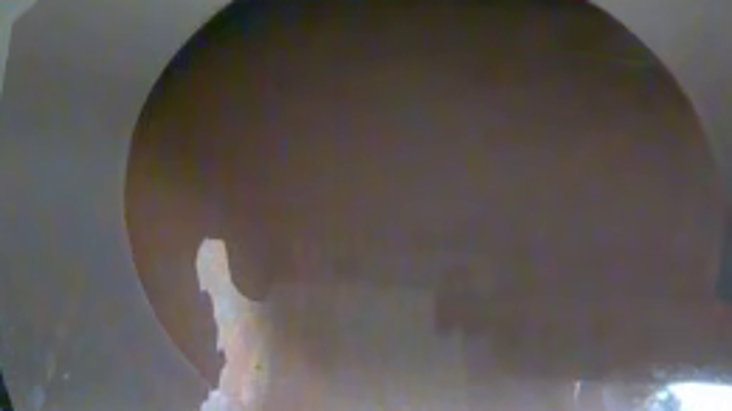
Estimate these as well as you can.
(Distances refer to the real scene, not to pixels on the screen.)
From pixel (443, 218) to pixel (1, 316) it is 42 millimetres.
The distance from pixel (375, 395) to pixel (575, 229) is 26 millimetres.
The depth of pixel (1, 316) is 88 millimetres.
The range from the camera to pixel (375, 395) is 88 millimetres.
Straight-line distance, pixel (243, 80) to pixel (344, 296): 22 millimetres.
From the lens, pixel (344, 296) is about 82 millimetres away.
